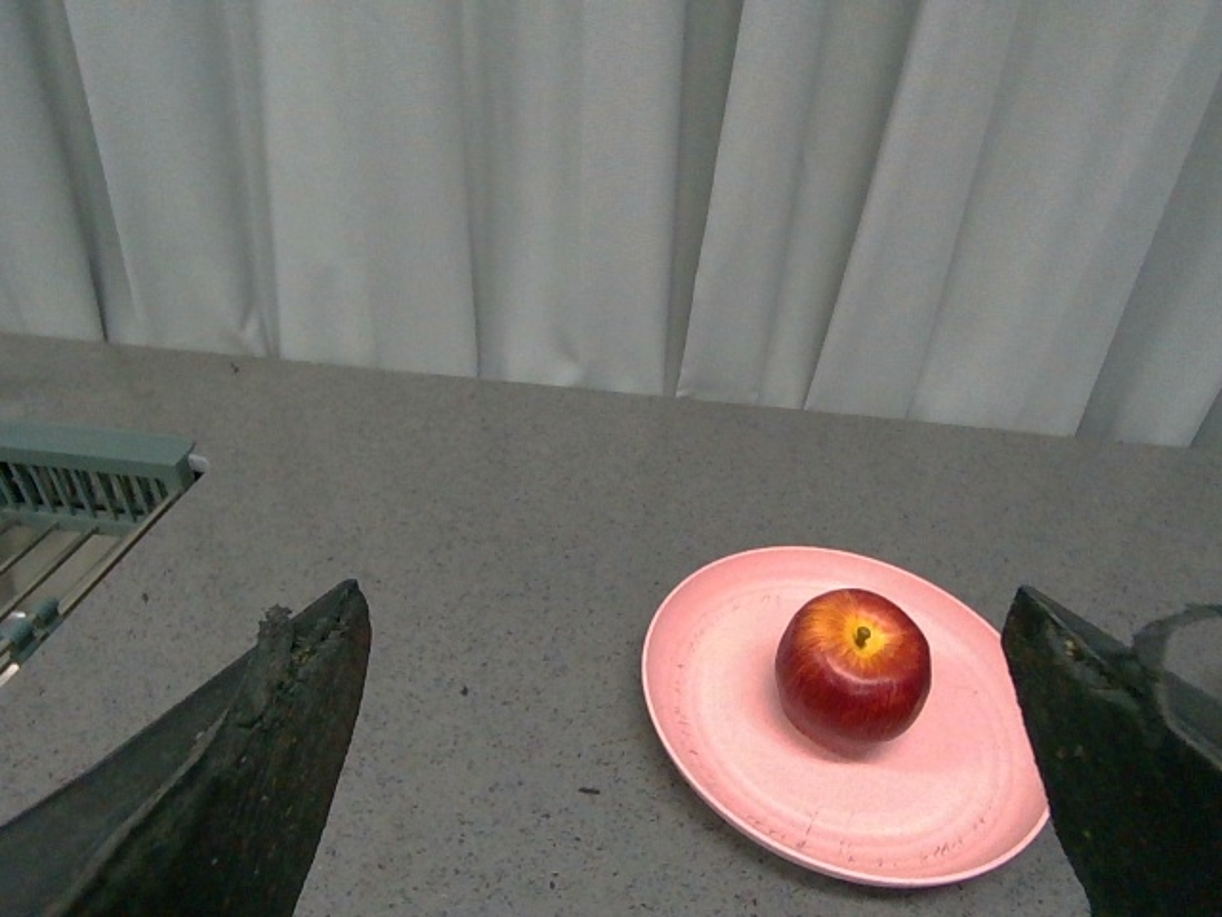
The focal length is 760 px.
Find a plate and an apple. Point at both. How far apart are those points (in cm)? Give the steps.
Plate: at (944, 803), depth ≈ 39.1 cm
Apple: at (854, 673), depth ≈ 37.8 cm
Difference across the image ≈ 8.8 cm
Depth difference = 39.1 - 37.8 = 1.3 cm
Distance = √(difference across the image² + depth difference²) = √(8.8² + 1.3²) = 8.9 cm
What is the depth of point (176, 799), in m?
0.063
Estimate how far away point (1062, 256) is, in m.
0.644
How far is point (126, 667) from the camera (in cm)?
44.4
